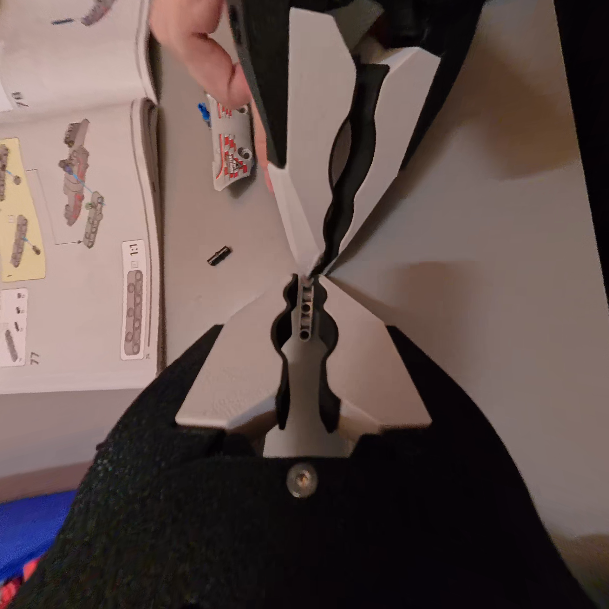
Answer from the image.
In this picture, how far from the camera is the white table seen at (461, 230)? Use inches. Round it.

The z-distance from the camera to the white table seen at (461, 230) is 6 inches.

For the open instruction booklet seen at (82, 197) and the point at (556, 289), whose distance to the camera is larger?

Of the open instruction booklet seen at (82, 197) and the point at (556, 289), the one with the larger depth is the open instruction booklet seen at (82, 197).

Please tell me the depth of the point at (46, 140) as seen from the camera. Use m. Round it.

Measured from the camera, the point at (46, 140) is 0.17 metres away.

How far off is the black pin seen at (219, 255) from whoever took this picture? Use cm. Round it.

Seen from the camera, the black pin seen at (219, 255) lies at a depth of 16 centimetres.

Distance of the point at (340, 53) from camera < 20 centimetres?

yep

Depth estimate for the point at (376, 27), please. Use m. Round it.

The depth of the point at (376, 27) is 0.10 metres.

